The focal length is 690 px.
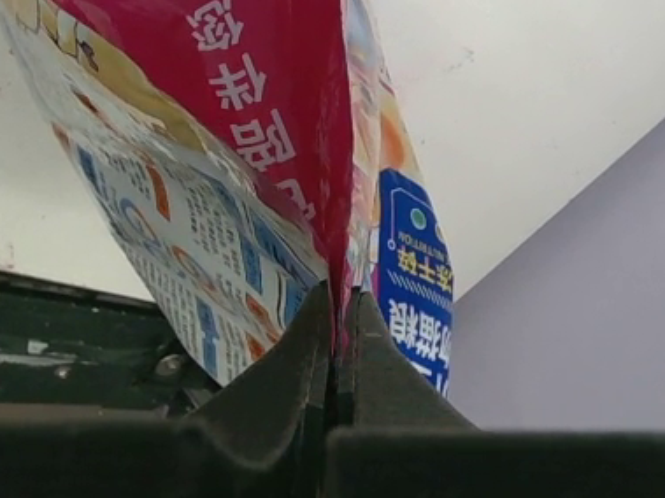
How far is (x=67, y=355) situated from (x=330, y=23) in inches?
20.02

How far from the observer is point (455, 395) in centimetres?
90.1

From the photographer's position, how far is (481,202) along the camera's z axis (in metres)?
0.721

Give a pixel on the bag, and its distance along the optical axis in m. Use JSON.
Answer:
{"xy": [195, 16], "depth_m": 0.170}

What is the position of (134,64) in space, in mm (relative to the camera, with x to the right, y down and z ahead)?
(-51, -48, 179)

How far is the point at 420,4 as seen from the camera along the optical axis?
0.474 metres

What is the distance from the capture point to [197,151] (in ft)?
0.597

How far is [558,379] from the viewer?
825mm

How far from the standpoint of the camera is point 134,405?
0.700m

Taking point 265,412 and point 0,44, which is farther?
point 0,44

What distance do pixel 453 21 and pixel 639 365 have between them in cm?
48.4

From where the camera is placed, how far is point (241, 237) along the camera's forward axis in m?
0.191

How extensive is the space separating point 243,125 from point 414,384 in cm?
9.6

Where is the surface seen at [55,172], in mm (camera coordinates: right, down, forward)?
(-176, -49, 445)

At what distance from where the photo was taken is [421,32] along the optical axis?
19.53 inches

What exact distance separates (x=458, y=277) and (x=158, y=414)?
37.4cm

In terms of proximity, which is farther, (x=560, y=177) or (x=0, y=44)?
(x=560, y=177)
